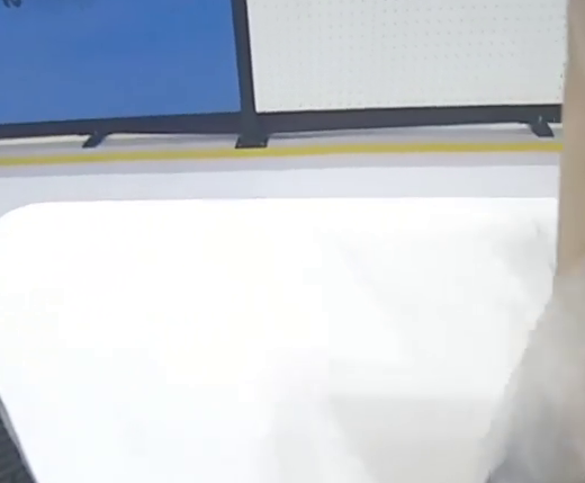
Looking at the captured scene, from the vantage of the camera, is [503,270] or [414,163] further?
[414,163]

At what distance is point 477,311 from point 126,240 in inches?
9.12

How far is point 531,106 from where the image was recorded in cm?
226.1

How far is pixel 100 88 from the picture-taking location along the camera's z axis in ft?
7.64

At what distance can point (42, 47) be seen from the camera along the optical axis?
7.451 ft

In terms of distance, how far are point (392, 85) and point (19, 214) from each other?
6.596 feet

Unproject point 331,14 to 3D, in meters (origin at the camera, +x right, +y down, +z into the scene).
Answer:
(0.133, -0.803, 2.157)

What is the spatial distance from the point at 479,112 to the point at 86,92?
1.58m

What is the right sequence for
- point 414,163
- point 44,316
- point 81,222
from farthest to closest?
point 414,163
point 81,222
point 44,316

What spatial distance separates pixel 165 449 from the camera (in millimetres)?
213

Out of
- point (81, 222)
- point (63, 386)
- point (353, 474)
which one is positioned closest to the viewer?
point (353, 474)

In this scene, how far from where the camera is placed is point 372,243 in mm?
351

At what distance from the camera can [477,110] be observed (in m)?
2.28

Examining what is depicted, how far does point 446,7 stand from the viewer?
212.3cm

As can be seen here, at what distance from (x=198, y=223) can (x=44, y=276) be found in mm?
111

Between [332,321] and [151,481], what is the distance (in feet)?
0.42

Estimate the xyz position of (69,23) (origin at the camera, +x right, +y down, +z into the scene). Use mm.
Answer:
(-867, -841, 2224)

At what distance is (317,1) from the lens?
2.14 meters

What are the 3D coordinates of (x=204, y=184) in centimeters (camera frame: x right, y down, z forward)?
(-32.0, -20.7, 203.8)

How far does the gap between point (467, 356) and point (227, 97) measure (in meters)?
2.18

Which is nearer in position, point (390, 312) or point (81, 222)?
point (390, 312)

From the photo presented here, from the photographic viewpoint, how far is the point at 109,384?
249 millimetres
